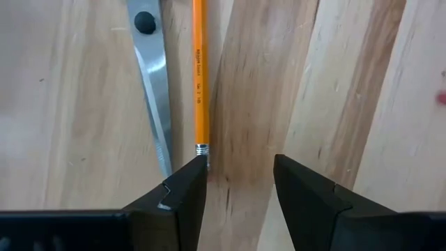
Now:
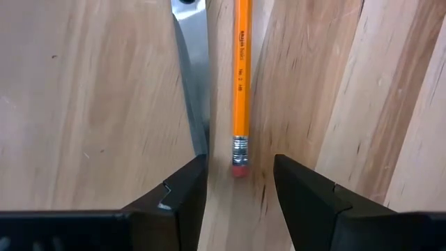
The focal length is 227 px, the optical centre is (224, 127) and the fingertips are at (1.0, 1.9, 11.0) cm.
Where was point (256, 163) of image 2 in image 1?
[219, 168]
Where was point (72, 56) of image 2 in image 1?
[56, 79]
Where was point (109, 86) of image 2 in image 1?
[87, 102]
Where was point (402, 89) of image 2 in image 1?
[361, 94]
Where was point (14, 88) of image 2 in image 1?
[11, 107]
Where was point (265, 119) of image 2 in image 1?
[226, 128]
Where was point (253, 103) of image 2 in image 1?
[213, 113]
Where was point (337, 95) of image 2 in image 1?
[295, 102]
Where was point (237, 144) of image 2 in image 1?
[199, 151]
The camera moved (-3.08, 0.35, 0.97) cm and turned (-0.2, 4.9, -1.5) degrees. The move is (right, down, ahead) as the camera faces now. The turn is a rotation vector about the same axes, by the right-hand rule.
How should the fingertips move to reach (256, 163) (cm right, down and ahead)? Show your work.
Match in image 1: (219, 168)
Lens distortion: small
Corrected for the turn = (219, 168) rotated by (0.2, -4.9, 1.5) degrees = (198, 167)
Disparity in x = 198 - 256 = -58 px
Pixels from centre = 198 - 224 = -26 px
Depth = (focal length × move right - pixels from centre × move ahead) / disparity = (227 × (-3.08) - (-26) × 0.97) / (-58) = (-699.16 - (-25.22)) / (-58) = -673.94 / (-58) = 11.6 cm
Right of the camera = (x - centre x) × depth / focal length = (256 - 224) × 11.6 / 227 = 1.6 cm
Down from the camera = (y - centre y) × depth / focal length = (163 - 127) × 11.6 / 227 = 1.8 cm
Offset = (right, down, depth) - fingertips = (1.6, 1.8, 11.6) - (1.0, 1.9, 11.0) = (0.6, -0.1, 0.6) cm
Between the fingers? maybe
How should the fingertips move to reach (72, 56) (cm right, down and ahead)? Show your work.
Match in image 1: (56, 79)
Lens distortion: small
Corrected for the turn = (56, 79) rotated by (0.2, -4.9, 1.5) degrees = (25, 70)
Disparity in x = 25 - 72 = -47 px
Pixels from centre = 25 - 224 = -199 px
Depth = (focal length × move right - pixels from centre × move ahead) / disparity = (227 × (-3.08) - (-199) × 0.97) / (-47) = (-699.16 - (-193.03)) / (-47) = -506.13 / (-47) = 10.8 cm
Right of the camera = (x - centre x) × depth / focal length = (72 - 224) × 10.8 / 227 = -7.2 cm
Down from the camera = (y - centre y) × depth / focal length = (56 - 127) × 10.8 / 227 = -3.4 cm
Offset = (right, down, depth) - fingertips = (-7.2, -3.4, 10.8) - (1.0, 1.9, 11.0) = (-8.2, -5.3, -0.2) cm
Between the fingers? no
